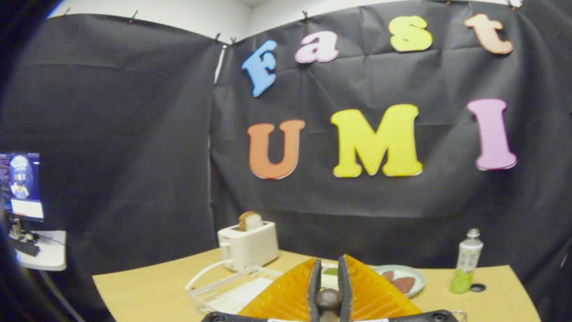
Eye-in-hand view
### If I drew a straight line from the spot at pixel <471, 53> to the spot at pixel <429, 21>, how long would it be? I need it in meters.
The estimated distance from the spot at pixel <429, 21> to the spot at pixel <471, 53> is 0.267 m.

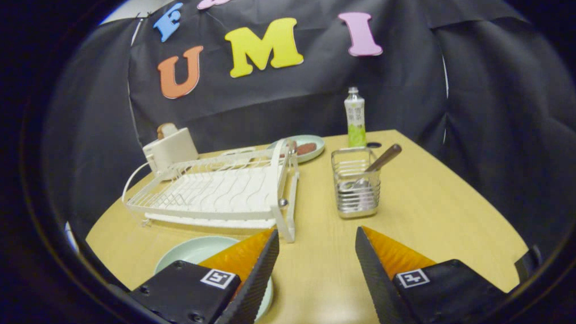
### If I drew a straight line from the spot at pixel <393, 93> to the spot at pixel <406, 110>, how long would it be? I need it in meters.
The estimated distance from the spot at pixel <406, 110> to the spot at pixel <393, 93> is 0.112 m.

